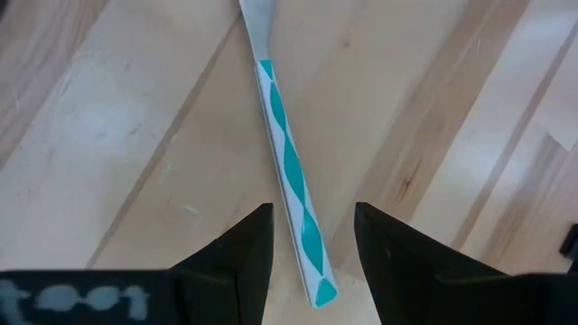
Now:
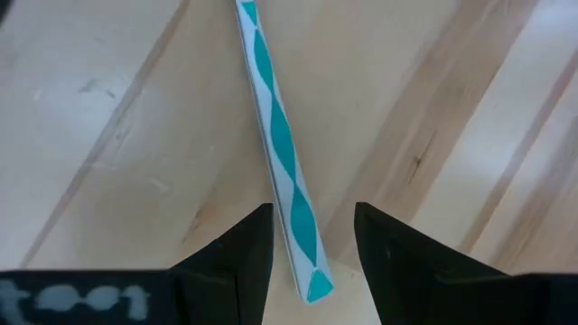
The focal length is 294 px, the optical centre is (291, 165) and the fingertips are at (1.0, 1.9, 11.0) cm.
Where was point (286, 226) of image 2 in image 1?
[297, 242]
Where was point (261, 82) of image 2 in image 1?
[275, 124]
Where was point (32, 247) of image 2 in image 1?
[88, 265]
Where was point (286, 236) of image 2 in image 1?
[297, 250]
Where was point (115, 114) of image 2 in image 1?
[156, 152]
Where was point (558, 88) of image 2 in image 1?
[528, 111]
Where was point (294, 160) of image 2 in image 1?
[303, 185]
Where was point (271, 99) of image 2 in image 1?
[284, 137]
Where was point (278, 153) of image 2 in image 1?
[290, 181]
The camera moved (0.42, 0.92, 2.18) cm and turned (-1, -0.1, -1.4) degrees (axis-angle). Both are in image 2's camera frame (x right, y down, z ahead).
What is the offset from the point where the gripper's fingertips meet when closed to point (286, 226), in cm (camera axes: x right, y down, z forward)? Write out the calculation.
Same point in image 1: (297, 242)
Lens distortion: small, but the shift is too small to rely on once the turn is undone
Depth by eye ~ 11.3 cm
Right of the camera = (x - centre x) * depth / focal length = (286 - 291) * 11.3 / 294 = -0.2 cm
Down from the camera = (y - centre y) * depth / focal length = (226 - 165) * 11.3 / 294 = 2.3 cm
From the fingertips = (right, down, depth) - fingertips = (-0.2, 2.3, 11.3) - (1.0, 1.9, 11.0) = (-1.2, 0.4, 0.3) cm
Between the fingers? yes
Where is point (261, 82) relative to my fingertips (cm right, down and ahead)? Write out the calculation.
Same point in image 1: (275, 124)
Lens distortion: small
Without the rotation = (275, 124) rotated by (1, 0.1, 1.4) degrees = (277, 118)
Disparity in y = 118 - 82 = 36 px
Pixels from centre = 118 - 165 = -47 px
Depth = (focal length * move down - pixels from centre * move ahead) / disparity = (294 * 0.92 - (-47) * 2.18) / 36 = (270.48 - (-102.46)) / 36 = 372.94 / 36 = 10.4 cm
Right of the camera = (x - centre x) * depth / focal length = (261 - 291) * 10.4 / 294 = -1.1 cm
Down from the camera = (y - centre y) * depth / focal length = (82 - 165) * 10.4 / 294 = -2.9 cm
From the fingertips = (right, down, depth) - fingertips = (-1.1, -2.9, 10.4) - (1.0, 1.9, 11.0) = (-2.1, -4.8, -0.6) cm
Between the fingers? no
